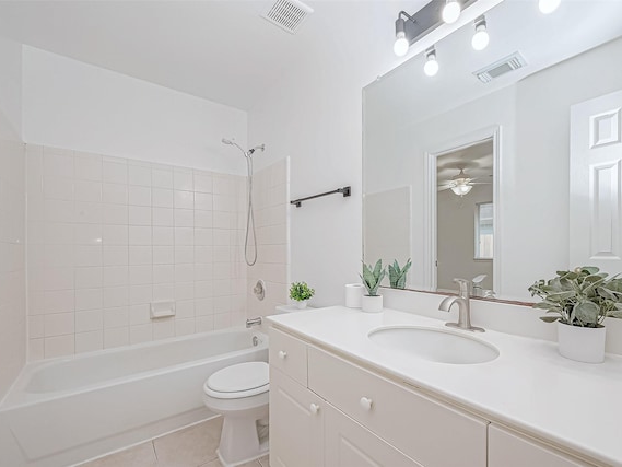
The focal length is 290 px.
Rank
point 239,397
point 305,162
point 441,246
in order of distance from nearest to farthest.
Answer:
point 441,246 < point 239,397 < point 305,162

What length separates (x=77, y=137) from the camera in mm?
2080

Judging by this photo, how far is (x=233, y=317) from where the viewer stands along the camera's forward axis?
270 cm

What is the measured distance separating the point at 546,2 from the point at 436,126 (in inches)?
19.5

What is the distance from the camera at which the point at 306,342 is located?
3.53ft

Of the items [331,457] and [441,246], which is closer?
[331,457]

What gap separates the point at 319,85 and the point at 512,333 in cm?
173

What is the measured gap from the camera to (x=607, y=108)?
2.73ft

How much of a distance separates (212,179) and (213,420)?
188 centimetres

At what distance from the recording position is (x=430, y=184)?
1312mm

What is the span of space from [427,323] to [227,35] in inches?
78.5

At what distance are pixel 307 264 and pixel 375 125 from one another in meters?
0.98

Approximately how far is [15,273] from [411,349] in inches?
86.6

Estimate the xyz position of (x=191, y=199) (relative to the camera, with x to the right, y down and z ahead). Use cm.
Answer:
(-103, -29, 252)

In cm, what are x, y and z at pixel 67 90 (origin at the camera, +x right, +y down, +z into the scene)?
(-170, -100, 205)

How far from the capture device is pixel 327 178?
1.83 metres

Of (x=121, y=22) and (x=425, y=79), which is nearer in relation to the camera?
(x=425, y=79)

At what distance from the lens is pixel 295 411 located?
1.11 m

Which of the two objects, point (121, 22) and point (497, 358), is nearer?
point (497, 358)

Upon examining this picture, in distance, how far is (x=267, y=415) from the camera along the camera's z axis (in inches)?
64.2

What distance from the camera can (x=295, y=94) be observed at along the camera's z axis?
213 centimetres

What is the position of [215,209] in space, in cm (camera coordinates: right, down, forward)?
(-86, -22, 264)

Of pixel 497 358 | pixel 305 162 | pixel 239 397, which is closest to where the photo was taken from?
pixel 497 358
